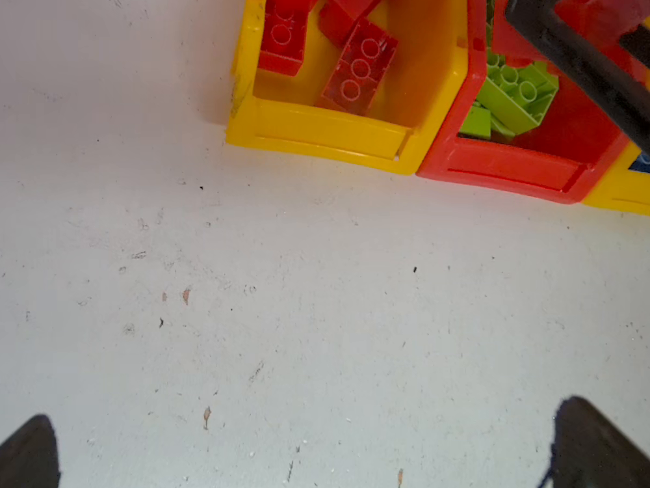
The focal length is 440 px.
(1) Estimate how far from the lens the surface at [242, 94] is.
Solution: 0.221 metres
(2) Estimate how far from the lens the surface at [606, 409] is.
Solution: 0.345 metres
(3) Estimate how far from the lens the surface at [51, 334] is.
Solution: 0.225 metres
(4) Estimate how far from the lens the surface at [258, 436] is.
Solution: 0.259 metres
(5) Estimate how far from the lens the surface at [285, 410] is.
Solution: 0.266 metres
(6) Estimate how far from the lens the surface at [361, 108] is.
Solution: 0.281 metres
